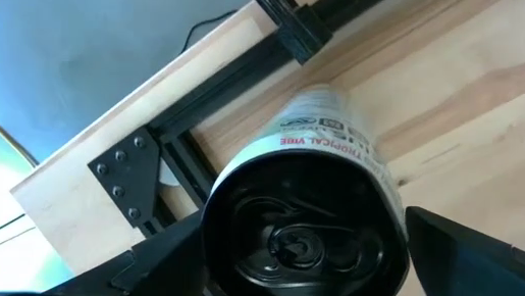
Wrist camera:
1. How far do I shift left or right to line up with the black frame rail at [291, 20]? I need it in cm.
Left: 0.6 cm.
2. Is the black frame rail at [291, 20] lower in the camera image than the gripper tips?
No.
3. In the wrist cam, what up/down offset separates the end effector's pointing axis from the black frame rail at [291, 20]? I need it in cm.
Up: 6.9 cm.
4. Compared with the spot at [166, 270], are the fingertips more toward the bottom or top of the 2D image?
Top.
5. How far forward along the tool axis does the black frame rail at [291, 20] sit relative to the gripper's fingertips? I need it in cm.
10.7 cm.
